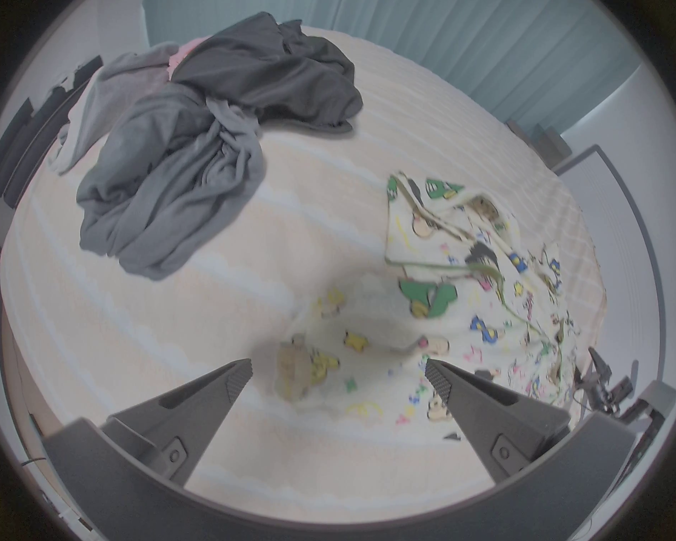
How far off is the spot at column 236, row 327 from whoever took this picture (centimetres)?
approximately 11.8 centimetres
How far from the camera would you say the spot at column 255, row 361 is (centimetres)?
approximately 11.5 centimetres
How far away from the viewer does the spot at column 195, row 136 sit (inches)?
approximately 4.6 inches
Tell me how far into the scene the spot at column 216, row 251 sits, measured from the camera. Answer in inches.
approximately 5.1 inches
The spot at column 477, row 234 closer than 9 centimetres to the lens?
no
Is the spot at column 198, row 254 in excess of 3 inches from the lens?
yes
